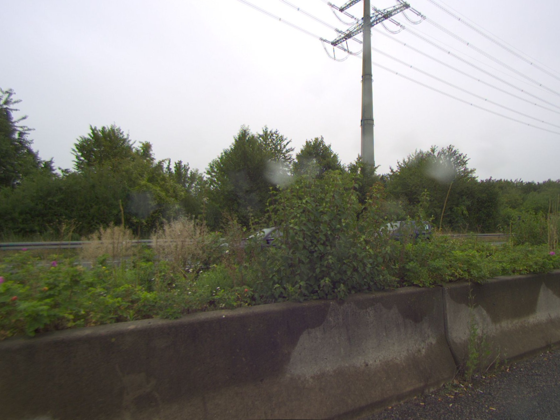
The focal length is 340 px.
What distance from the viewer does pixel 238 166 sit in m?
25.3

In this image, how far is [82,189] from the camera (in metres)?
20.4

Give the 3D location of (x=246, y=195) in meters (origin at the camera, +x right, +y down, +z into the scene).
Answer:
(-2.49, -1.03, 25.65)

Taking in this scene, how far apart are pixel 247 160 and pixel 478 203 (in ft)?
95.4

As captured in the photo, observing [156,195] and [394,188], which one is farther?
[394,188]

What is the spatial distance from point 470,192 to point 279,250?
137 ft

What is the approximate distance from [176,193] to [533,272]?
72.2 ft

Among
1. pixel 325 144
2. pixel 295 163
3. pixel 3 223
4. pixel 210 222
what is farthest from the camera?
pixel 325 144

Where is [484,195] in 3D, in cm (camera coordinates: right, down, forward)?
(2353, -164, 3876)

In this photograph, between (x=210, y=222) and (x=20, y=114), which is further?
(x=20, y=114)

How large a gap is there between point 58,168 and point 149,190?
9.26 meters

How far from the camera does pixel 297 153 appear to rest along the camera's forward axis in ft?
131

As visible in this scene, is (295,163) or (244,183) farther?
(295,163)

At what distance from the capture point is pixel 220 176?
2702 cm

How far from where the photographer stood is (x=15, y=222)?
11.6 metres

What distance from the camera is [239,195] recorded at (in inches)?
1010

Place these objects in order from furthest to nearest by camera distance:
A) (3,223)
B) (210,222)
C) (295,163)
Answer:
(295,163) → (210,222) → (3,223)

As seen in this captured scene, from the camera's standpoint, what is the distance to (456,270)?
3.69 metres

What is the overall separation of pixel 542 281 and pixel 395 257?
7.31ft

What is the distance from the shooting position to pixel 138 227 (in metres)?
21.8

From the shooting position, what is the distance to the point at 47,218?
19616mm

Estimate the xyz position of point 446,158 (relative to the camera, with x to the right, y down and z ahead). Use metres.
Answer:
(17.42, -5.17, 35.53)

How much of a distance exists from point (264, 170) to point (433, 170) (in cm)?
1939
